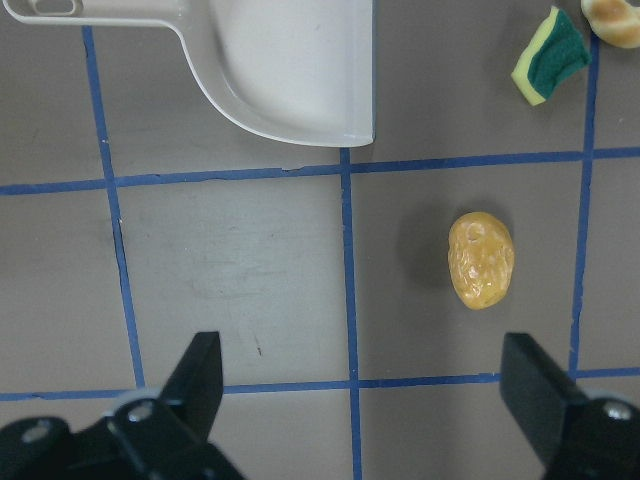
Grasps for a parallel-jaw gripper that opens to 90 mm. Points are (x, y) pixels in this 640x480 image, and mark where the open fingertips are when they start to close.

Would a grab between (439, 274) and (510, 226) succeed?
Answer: Yes

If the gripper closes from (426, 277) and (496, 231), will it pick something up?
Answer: No

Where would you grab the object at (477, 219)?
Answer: [[437, 258], [515, 257]]

